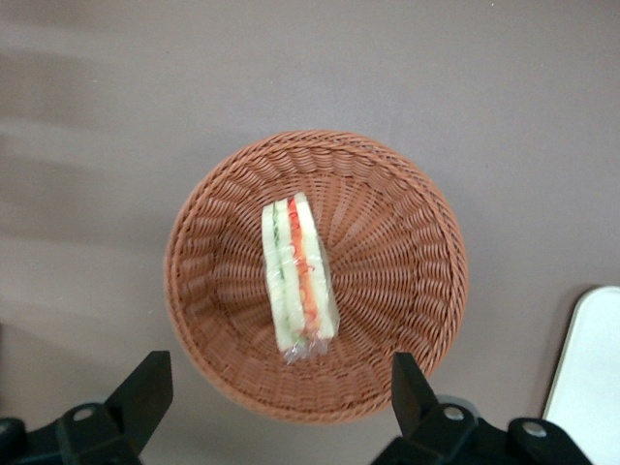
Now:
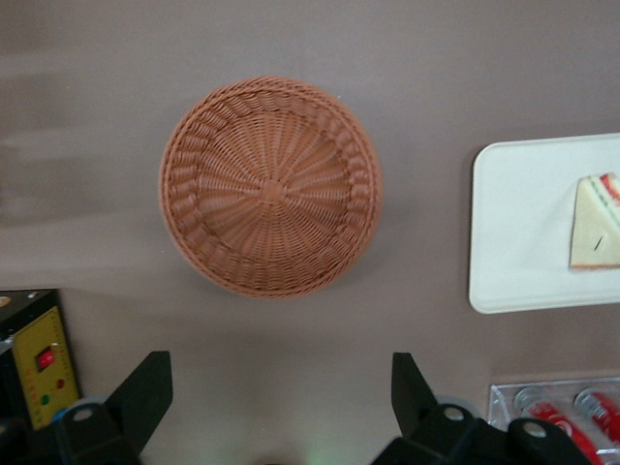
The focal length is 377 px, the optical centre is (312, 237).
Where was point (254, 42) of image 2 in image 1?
[343, 87]
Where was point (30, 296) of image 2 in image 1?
out of view
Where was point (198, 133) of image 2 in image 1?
[242, 180]
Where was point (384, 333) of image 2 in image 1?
out of view
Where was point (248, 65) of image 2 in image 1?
[327, 112]
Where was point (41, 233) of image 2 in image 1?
[1, 249]
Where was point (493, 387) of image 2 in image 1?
out of view
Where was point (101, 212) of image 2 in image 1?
[87, 243]
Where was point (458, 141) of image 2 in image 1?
[563, 272]
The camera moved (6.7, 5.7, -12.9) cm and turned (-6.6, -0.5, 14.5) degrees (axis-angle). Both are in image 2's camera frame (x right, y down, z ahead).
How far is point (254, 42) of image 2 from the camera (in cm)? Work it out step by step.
In image 1: (343, 87)
Lens distortion: small
Without the rotation = (343, 87) rotated by (6.6, 0.5, -14.5) degrees = (302, 31)
Shift in x = 302 - 254 = 48 px
Pixels from centre = 302 - 312 = -10 px
Depth = (focal length · move right - pixels from centre · move ahead) / shift = (377 · 6.7 - (-10) · (-12.9)) / 48 = (2525.9 - 129) / 48 = 2396.9 / 48 = 49.9 cm
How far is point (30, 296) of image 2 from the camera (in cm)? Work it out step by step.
In image 1: out of view, so can't triangulate
Estimated depth ≈ 54.2 cm
